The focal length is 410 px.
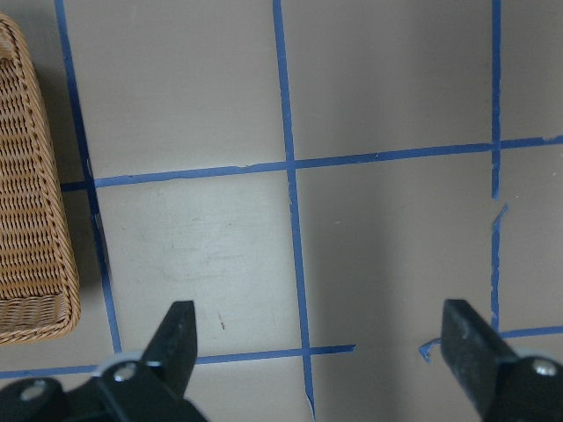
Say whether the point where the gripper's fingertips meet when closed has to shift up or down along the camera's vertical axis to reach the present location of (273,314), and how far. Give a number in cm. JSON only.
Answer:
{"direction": "down", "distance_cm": 9.3}

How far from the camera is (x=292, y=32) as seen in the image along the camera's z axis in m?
0.457

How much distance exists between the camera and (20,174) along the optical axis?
471 millimetres

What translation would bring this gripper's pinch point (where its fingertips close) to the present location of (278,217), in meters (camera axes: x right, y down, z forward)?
(-0.024, -0.029, 0.336)

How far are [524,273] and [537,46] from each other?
0.268 metres

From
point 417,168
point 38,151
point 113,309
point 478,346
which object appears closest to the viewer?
point 478,346

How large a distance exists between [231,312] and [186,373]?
39.5 cm

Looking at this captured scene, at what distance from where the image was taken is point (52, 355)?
0.529 meters

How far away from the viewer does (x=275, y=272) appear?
0.508 meters

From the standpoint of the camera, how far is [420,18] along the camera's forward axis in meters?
0.454

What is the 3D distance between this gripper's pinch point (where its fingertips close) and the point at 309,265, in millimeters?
349

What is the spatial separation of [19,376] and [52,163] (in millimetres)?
306

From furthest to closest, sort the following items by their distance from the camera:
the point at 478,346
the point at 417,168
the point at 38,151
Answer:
the point at 417,168 → the point at 38,151 → the point at 478,346

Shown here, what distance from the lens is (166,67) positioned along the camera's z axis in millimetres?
465

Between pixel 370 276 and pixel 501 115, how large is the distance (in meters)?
0.242

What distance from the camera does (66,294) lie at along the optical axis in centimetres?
44.8

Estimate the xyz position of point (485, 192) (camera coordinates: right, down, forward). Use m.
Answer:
(0.234, -0.020, 0.489)

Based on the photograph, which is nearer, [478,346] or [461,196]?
[478,346]

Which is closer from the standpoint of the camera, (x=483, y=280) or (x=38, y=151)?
(x=38, y=151)

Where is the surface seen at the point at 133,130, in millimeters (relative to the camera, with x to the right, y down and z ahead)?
(-180, -92, 477)

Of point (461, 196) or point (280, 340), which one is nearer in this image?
point (461, 196)

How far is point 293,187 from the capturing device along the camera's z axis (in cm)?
48.9

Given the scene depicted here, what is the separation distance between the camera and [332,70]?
1.524 feet

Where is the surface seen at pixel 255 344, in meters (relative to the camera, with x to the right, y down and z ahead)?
(-0.042, 0.172, 0.525)

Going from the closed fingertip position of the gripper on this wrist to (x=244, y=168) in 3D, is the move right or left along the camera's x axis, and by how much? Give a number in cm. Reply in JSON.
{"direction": "left", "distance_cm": 6.3}

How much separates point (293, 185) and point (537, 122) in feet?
0.954

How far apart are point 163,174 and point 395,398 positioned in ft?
1.351
